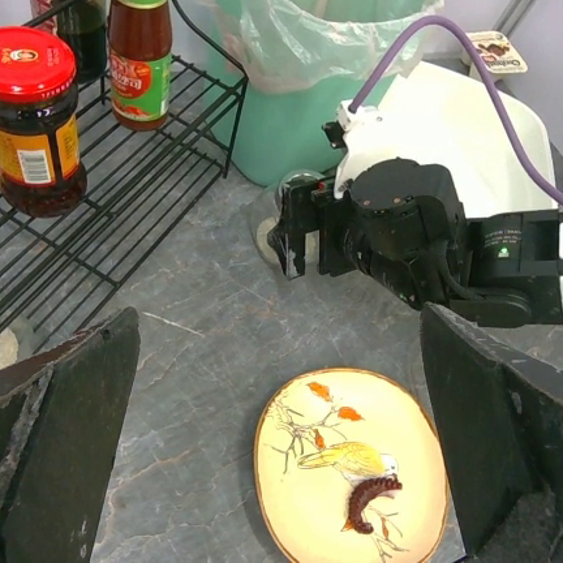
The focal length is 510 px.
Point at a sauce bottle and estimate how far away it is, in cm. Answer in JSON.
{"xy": [140, 9], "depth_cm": 39.0}
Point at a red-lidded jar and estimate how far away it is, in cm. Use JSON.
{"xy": [18, 68], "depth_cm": 31.3}
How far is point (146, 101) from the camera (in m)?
0.456
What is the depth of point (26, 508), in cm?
8.4
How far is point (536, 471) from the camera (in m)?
0.081
